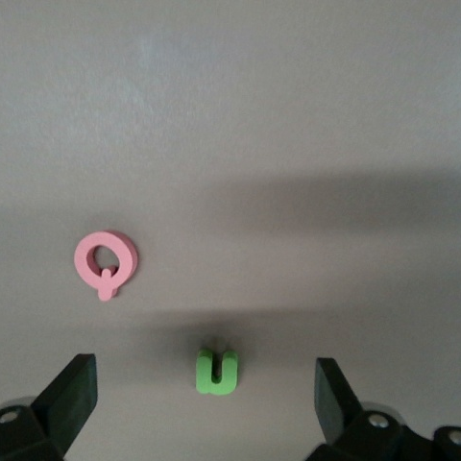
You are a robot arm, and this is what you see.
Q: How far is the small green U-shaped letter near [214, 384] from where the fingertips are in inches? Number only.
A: 2.0
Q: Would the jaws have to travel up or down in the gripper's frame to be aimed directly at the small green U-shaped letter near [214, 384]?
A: down
